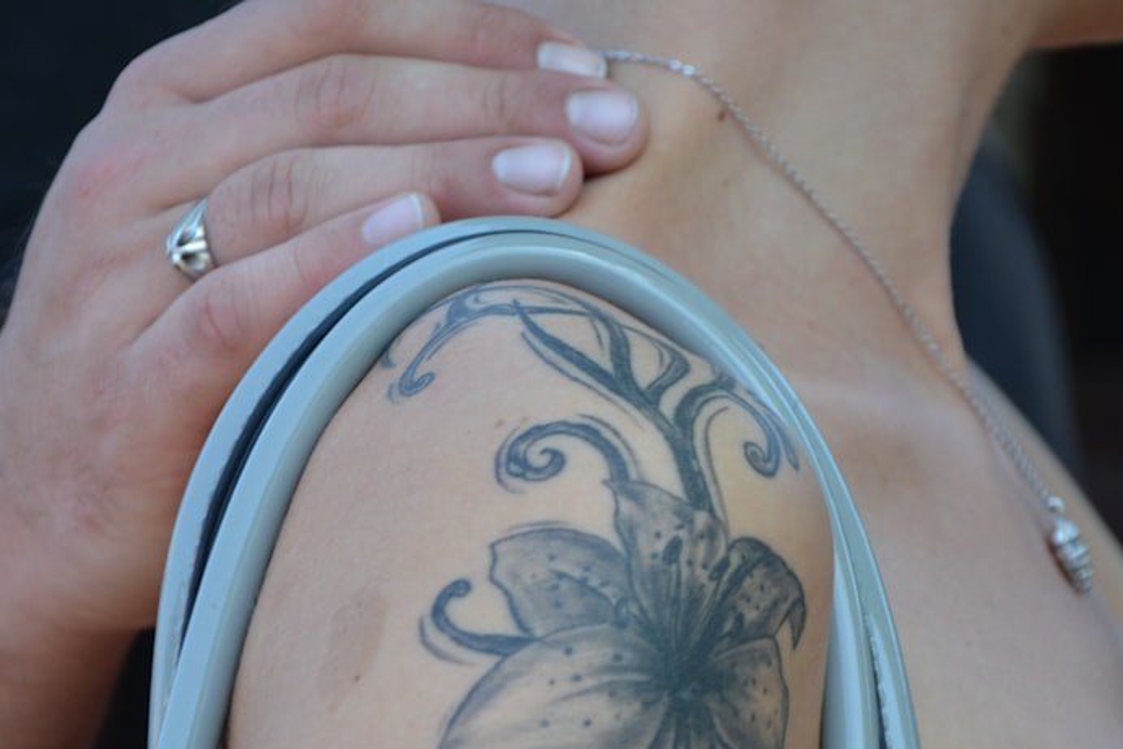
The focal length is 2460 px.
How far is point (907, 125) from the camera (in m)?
0.561
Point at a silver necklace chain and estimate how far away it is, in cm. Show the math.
Pixel: (971, 390)
Opposite edges: (624, 49), (1092, 585)
Apparent size = sqrt((1092 - 624)^2 + (585 - 49)^2) = 712 px
Real size ≈ 16.5 cm
Distance from the camera = focal length * real size / apparent size = 2460 * 16.5 / 712 = 57.0 cm
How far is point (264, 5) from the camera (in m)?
0.525
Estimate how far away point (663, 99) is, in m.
0.505
